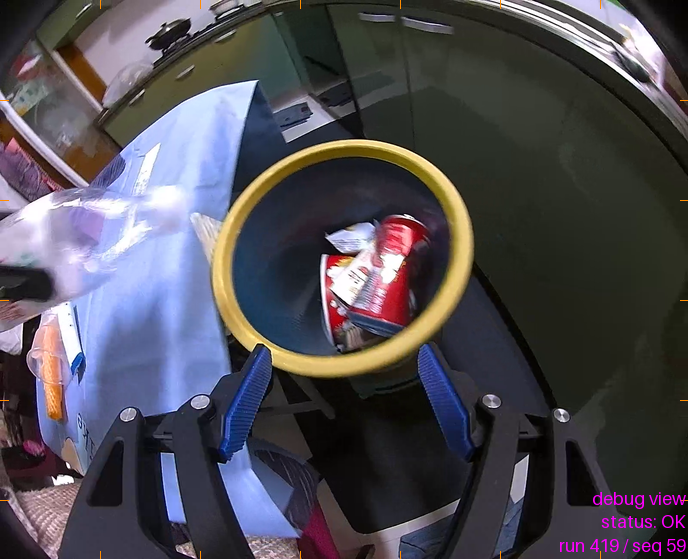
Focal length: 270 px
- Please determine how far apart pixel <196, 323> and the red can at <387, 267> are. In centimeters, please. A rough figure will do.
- 17 cm
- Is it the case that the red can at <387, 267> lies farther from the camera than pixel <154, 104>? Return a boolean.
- false
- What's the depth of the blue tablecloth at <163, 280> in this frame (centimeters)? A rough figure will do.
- 19 cm
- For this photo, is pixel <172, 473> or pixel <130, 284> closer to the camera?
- pixel <172, 473>
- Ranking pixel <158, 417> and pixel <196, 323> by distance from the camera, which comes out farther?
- pixel <196, 323>
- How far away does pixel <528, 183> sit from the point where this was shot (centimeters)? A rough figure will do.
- 37 cm
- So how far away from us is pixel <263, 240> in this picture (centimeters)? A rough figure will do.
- 30 cm
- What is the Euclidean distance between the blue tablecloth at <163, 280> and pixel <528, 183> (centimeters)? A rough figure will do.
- 56 cm
